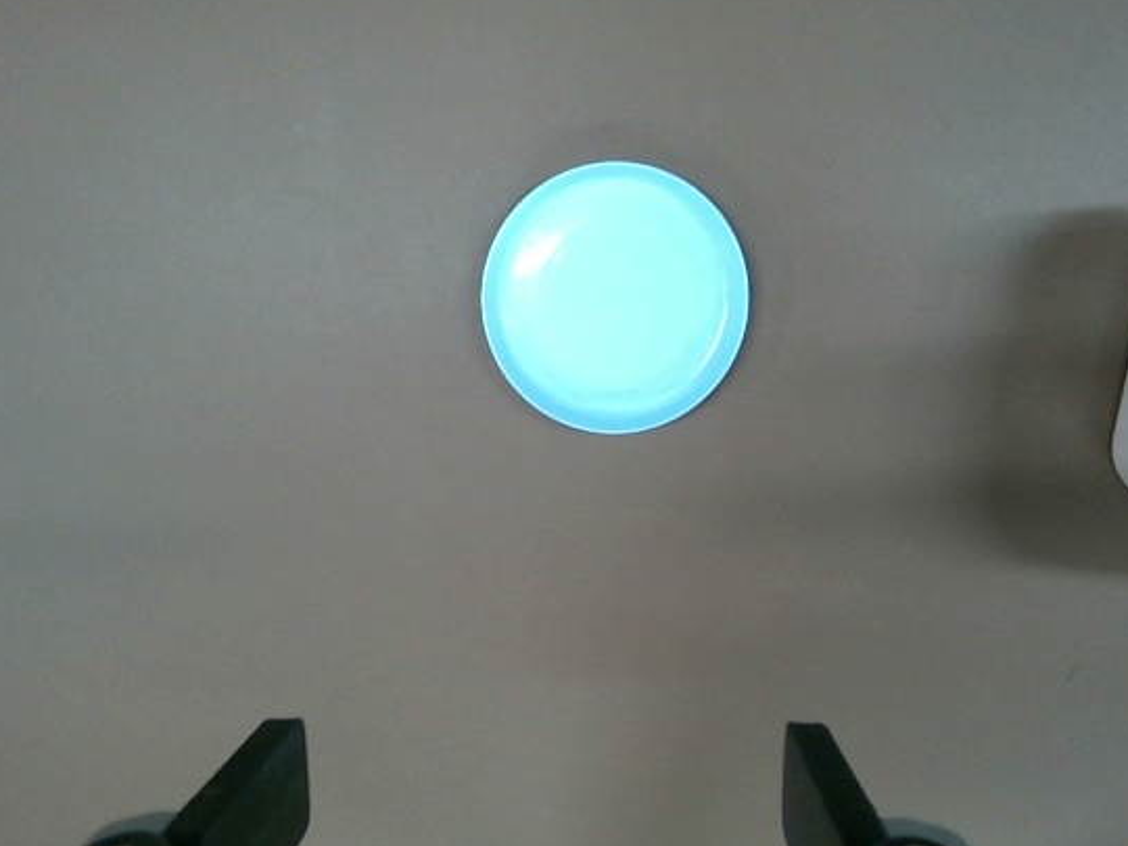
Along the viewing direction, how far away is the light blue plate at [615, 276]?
570 millimeters
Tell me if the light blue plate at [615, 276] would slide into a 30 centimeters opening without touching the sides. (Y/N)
Y
